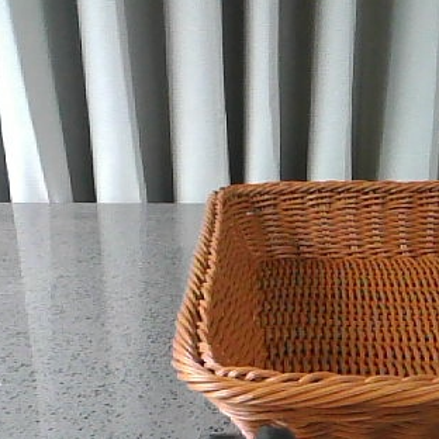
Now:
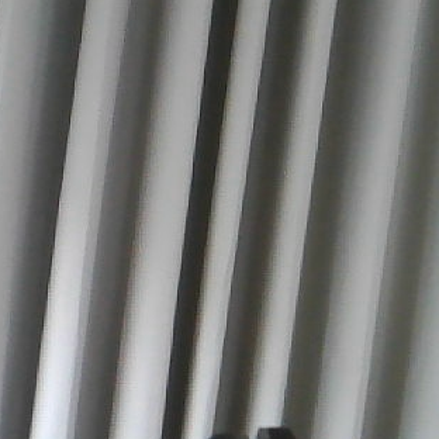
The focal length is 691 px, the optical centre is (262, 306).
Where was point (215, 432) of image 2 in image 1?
[280, 16]
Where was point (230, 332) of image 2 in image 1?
out of view
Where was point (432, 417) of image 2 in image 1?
out of view
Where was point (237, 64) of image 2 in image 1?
out of view
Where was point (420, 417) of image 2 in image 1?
out of view
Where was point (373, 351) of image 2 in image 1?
out of view
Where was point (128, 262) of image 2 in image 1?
out of view
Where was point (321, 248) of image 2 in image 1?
out of view
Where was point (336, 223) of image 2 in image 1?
out of view
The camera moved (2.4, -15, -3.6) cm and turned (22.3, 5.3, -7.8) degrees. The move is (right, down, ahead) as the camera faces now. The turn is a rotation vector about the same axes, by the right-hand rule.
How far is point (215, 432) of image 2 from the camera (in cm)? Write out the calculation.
Same point in image 1: (280, 16)
Lens distortion: small
Corrected for the turn = (280, 16) rotated by (-22.3, -5.3, 7.8) degrees = (235, 300)
Disparity in y = 300 - 432 = -132 px
Pixels from centre = 300 - 306 = -6 px
Depth = (focal length · move down - pixels from centre · move ahead) / disparity = (691 · (-15) - (-6) · (-3.6)) / (-132) = (-10365 - 21.6) / (-132) = -10386.6 / (-132) = 78.7 cm
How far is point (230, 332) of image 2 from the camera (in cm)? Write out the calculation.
Same point in image 1: out of view, so can't triangulate
Depth ≈ 79.5 cm
